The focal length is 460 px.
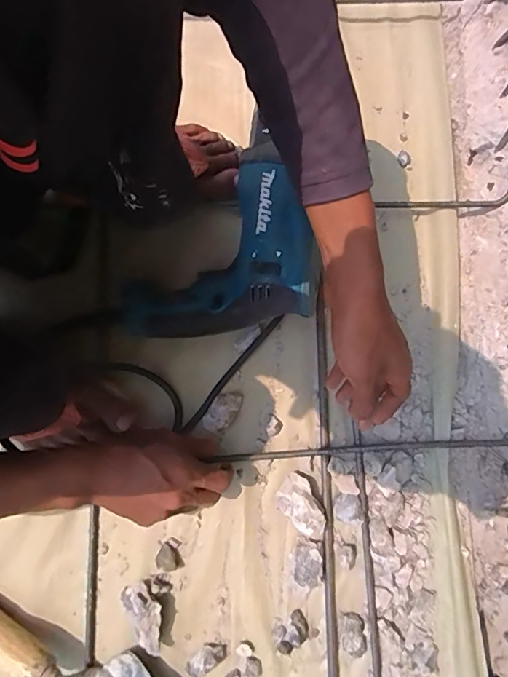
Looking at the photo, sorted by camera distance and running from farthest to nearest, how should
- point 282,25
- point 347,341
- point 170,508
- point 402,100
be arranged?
point 402,100 → point 170,508 → point 347,341 → point 282,25

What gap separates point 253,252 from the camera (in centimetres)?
43.0

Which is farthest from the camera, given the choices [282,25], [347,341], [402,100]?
[402,100]

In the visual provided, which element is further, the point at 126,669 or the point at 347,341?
the point at 126,669

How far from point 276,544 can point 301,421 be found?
0.400ft

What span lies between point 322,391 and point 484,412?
166 millimetres

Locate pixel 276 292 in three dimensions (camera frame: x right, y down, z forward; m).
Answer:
(0.024, -0.044, 0.422)

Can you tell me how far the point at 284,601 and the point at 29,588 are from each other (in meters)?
0.25

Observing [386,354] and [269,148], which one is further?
[269,148]

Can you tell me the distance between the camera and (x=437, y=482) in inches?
17.59

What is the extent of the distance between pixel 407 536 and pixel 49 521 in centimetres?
35.7

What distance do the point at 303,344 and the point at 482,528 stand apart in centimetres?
26.0

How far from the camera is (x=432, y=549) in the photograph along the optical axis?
1.463 feet

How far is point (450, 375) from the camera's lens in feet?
1.53

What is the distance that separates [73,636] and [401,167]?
595 millimetres

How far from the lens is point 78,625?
477 mm

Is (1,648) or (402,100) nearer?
(1,648)

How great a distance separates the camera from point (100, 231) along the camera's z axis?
1.749 feet

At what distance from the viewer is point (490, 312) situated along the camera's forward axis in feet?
1.50

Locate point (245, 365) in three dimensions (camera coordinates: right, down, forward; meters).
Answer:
(-0.006, 0.027, 0.503)

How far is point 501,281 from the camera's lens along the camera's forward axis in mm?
455

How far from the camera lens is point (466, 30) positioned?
0.49 m

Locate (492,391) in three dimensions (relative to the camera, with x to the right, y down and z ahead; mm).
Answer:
(245, 52, 449)
